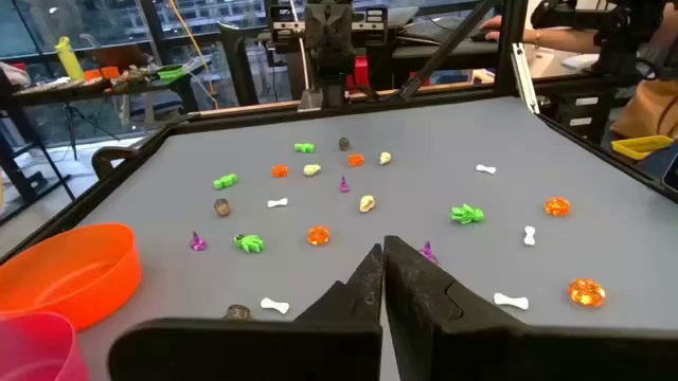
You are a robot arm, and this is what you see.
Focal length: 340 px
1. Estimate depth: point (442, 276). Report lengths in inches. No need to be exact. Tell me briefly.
Around 3 inches.
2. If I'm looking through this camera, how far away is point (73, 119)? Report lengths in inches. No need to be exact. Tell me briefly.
It's about 132 inches away.
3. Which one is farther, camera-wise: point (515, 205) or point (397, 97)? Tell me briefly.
Point (397, 97) lies farther out.
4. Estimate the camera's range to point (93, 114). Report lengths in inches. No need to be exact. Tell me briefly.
Its depth is about 132 inches.
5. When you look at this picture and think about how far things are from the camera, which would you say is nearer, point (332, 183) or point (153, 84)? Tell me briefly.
Point (332, 183) is in front.
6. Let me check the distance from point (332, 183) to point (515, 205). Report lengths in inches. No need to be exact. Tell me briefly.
They're about 9 inches apart.
